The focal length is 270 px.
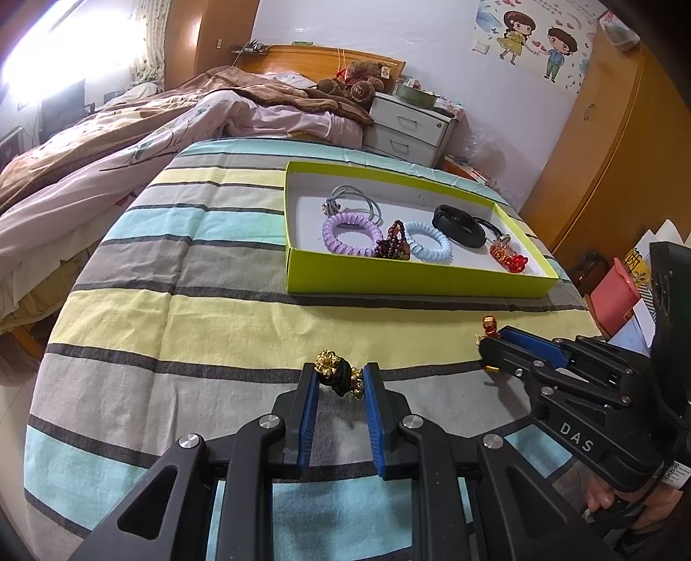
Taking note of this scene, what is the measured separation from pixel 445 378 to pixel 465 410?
0.024 meters

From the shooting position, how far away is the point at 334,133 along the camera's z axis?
976 millimetres

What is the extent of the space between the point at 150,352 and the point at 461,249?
277 millimetres

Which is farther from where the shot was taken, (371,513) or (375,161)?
(375,161)

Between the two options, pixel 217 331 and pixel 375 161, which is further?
pixel 375 161

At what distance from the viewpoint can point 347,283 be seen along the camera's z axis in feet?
0.552

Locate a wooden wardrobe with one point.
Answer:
(605, 143)

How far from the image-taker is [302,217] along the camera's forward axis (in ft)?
0.737

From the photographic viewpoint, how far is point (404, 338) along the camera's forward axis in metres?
0.166

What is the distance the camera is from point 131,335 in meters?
0.115

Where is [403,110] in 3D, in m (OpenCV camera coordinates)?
(0.289, -0.916, 1.002)

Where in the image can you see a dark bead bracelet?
(393, 242)

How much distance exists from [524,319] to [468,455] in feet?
0.651

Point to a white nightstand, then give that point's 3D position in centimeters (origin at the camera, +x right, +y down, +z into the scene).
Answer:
[410, 125], at (32.7, -84.8, 104.4)

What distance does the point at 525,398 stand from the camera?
15.3 centimetres

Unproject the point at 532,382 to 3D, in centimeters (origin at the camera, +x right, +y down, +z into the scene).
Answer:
(9.9, 4.2, 10.8)

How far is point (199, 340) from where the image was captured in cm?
13.0

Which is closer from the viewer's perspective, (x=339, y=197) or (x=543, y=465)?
(x=543, y=465)

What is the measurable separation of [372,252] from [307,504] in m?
0.170

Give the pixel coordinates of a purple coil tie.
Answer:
(350, 233)

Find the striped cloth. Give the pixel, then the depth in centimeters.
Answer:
(194, 302), 14.3 centimeters

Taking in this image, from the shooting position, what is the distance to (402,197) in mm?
288
